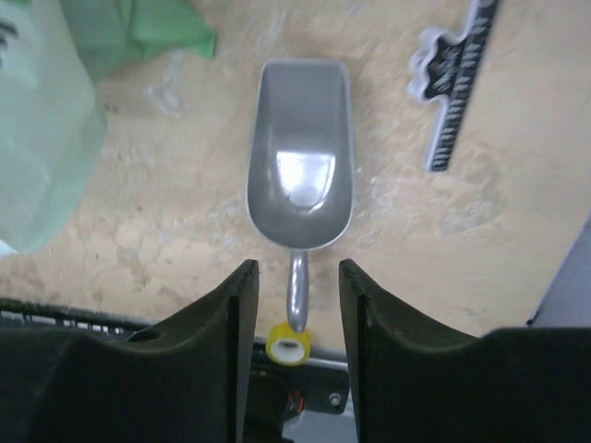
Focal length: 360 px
How far is the long white plastic clip displaced sideways from the gripper fingers, in cm? Use signs: + is right.
+9.6

How far is it, along the gripper's heading, from the fingertips to the long white plastic clip, in cm?
14.9

Is the gripper going to be short of the grey metal scoop even after moving 20 centimetres in the direction it points? (yes/no)
no

